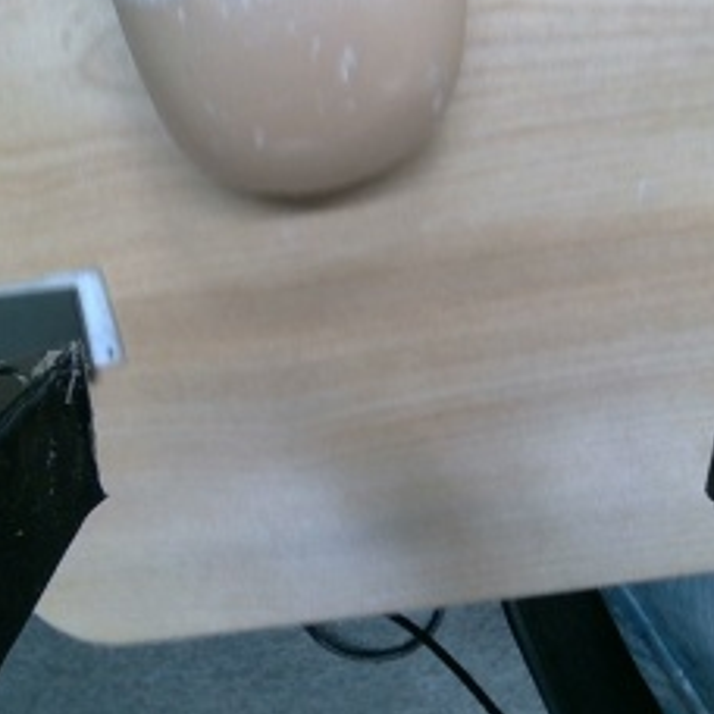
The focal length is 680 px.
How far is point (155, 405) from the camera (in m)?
0.14
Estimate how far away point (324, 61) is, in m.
0.10
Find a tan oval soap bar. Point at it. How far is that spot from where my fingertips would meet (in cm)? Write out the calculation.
Where the fingertips would meet: at (392, 375), depth ≈ 11.2 cm
Tan oval soap bar: at (295, 73), depth ≈ 10.3 cm
Ahead = object depth − fingertip depth = 10.3 − 11.2 = -0.9 cm
Right of the fingertips ≈ -1.5 cm
Down from the fingertips ≈ -4.6 cm
Distance = √(ahead² + right² + down²) = √((-0.9)² + (-1.5)² + (-4.6)²) = 4.9 cm
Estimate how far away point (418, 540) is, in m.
0.15
